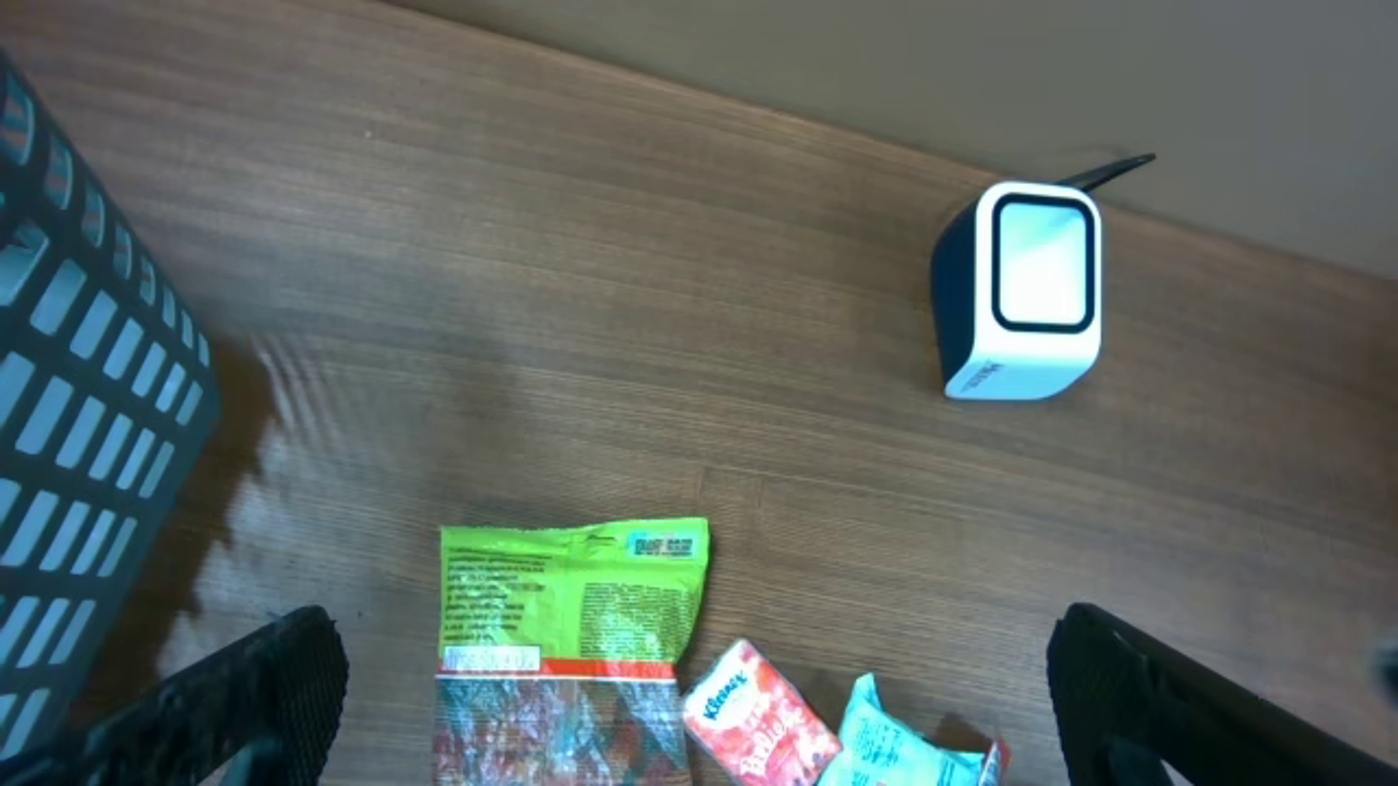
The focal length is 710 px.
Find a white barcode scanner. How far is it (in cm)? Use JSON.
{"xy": [1016, 258], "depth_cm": 42.9}
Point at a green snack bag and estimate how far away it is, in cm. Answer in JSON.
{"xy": [571, 601], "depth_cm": 36.4}
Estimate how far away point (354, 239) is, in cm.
43.7
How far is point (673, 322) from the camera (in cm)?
45.9
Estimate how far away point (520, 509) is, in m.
0.401
